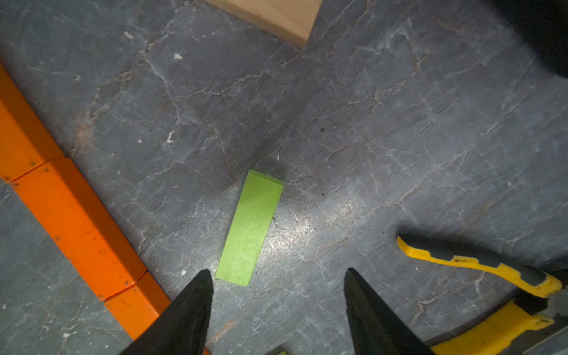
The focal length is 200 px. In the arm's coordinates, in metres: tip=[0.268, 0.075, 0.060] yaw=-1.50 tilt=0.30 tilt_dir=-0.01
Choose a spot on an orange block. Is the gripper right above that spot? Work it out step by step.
Orange block: pixel (54, 190)
Spot straight below the gripper: (278, 231)
Gap right in the image ≈ -0.142 m
Gap up in the image ≈ 0.033 m
Image right, in the arm's axes = (cos(yaw), sin(yaw)) = (cos(-1.50), sin(-1.50)) = (0.071, -0.997)
Image up, in the arm's axes = (-sin(yaw), cos(yaw)) = (0.997, 0.071)
Move = gap right * image right + gap up * image up = -0.142 * (0.071, -0.997) + 0.033 * (0.997, 0.071) = (0.023, 0.144) m
New position = tip + move = (0.268, 0.075) + (0.023, 0.144) = (0.291, 0.219) m
Length of the move = sqrt(0.023^2 + 0.144^2) = 0.146 m
Lined up (within 0.02 m)? 0.146 >= 0.02, so no
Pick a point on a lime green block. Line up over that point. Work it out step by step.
Lime green block: pixel (263, 188)
Spot straight below the gripper: (278, 231)
Gap right in the image ≈ -0.011 m
Gap up in the image ≈ 0.035 m
Image right, in the arm's axes = (cos(yaw), sin(yaw)) = (cos(-1.50), sin(-1.50)) = (0.071, -0.997)
Image up, in the arm's axes = (-sin(yaw), cos(yaw)) = (0.997, 0.071)
Move = gap right * image right + gap up * image up = -0.011 * (0.071, -0.997) + 0.035 * (0.997, 0.071) = (0.034, 0.013) m
New position = tip + move = (0.268, 0.075) + (0.034, 0.013) = (0.302, 0.088) m
Length of the move = sqrt(0.034^2 + 0.013^2) = 0.036 m
Lined up before the move (within 0.02 m)? 0.036 >= 0.02, so no
